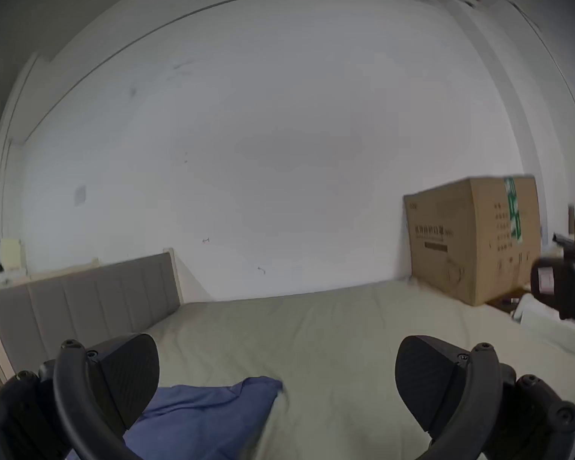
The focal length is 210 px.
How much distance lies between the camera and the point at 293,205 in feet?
4.128

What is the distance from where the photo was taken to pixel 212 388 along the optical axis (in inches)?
16.78

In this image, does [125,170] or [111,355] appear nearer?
[111,355]

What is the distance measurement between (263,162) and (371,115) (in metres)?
0.768

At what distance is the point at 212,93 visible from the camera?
1.277 meters

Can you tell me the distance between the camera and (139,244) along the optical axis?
1340 mm

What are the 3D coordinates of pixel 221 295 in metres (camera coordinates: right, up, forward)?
(-0.428, -0.426, 1.299)

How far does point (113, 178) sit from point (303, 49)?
1.814m

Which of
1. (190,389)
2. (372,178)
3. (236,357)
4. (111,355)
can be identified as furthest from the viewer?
(372,178)

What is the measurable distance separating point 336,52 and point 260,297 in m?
1.817

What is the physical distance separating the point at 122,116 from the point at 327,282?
2152mm

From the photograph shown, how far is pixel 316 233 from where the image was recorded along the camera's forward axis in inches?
49.28

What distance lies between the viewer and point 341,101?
1.213 m

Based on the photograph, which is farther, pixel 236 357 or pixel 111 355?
pixel 236 357

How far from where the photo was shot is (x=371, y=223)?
1.226 meters

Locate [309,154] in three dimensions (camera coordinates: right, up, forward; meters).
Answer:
(0.133, 0.455, 1.243)

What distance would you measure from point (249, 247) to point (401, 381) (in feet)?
4.084

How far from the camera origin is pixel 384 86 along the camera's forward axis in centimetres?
117.7

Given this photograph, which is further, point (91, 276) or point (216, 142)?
point (216, 142)

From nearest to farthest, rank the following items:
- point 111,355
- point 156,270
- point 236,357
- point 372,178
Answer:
point 111,355 < point 236,357 < point 156,270 < point 372,178

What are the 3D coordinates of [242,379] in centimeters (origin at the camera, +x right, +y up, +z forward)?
(-12.1, -40.9, 48.5)

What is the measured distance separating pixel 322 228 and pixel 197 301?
3.143ft

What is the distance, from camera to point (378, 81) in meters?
1.179
